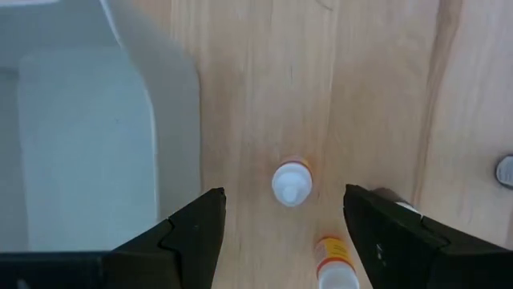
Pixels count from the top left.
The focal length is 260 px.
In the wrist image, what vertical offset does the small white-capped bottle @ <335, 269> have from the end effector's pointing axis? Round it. down 4 centimetres
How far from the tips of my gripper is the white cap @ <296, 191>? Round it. approx. 1 centimetre
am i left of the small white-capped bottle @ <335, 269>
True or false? true
